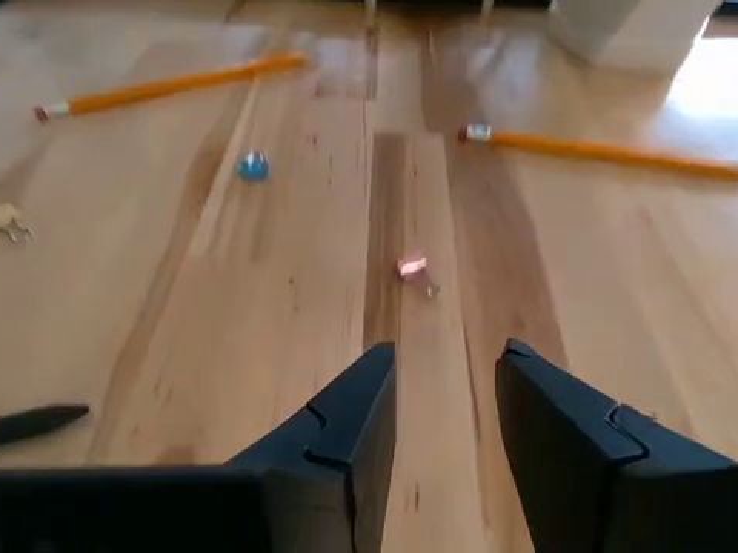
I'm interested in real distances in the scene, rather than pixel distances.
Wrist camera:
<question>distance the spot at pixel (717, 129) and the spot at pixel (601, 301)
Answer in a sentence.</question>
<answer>The vector from the spot at pixel (717, 129) to the spot at pixel (601, 301) has a length of 20.5 cm.</answer>
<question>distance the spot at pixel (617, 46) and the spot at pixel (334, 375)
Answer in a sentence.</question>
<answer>The vector from the spot at pixel (617, 46) to the spot at pixel (334, 375) has a length of 34.1 cm.</answer>
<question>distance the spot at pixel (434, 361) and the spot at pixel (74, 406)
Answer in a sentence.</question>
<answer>The vector from the spot at pixel (434, 361) to the spot at pixel (74, 406) has a length of 13.7 cm.</answer>
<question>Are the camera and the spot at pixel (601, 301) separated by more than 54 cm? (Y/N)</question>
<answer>N.</answer>
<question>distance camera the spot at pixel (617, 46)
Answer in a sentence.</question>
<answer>The distance from the camera to the spot at pixel (617, 46) is 37.0 cm.</answer>
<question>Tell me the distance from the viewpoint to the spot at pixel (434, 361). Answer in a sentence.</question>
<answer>In camera coordinates, the spot at pixel (434, 361) has a depth of 20.8 cm.</answer>
